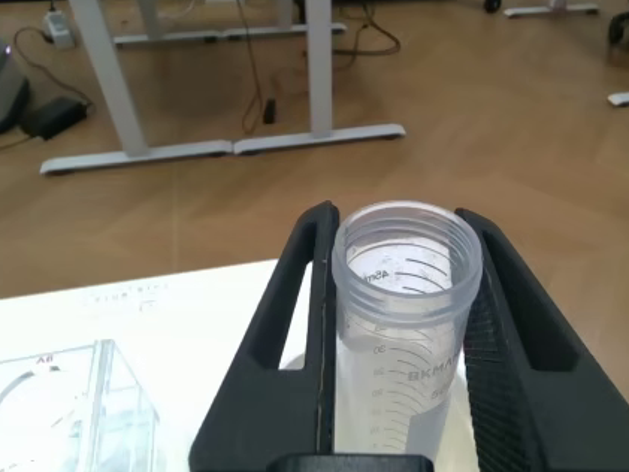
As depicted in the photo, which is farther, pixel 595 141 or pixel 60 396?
pixel 595 141

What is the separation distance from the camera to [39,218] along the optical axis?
1.457m

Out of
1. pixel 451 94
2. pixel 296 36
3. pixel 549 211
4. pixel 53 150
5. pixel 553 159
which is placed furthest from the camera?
pixel 296 36

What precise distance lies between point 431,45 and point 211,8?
3.924 ft

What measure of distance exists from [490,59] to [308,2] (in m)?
1.147

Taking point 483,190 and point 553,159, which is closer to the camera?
point 483,190

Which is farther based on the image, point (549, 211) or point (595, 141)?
point (595, 141)

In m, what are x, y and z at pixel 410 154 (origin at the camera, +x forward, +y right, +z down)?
(1.630, 0.327, -0.276)

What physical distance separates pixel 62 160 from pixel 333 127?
89.8cm

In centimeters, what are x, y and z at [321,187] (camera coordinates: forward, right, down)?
(151.8, 2.7, -15.0)

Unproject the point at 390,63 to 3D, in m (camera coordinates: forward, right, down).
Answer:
(2.128, 0.340, -0.760)

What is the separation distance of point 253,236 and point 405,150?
2.073 feet

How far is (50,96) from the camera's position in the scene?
1.979 metres

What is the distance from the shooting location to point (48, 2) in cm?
277.9

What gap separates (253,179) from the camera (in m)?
1.554

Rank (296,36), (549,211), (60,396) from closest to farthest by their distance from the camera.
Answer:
(60,396) → (549,211) → (296,36)

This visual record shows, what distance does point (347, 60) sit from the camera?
7.049ft

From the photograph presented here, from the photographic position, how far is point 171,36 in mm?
2348

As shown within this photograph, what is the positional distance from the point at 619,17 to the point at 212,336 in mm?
2840

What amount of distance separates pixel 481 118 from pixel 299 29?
1075 mm

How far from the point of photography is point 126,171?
1611 mm

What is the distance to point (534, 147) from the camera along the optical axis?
163.8 cm

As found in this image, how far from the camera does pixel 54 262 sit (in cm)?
133.1
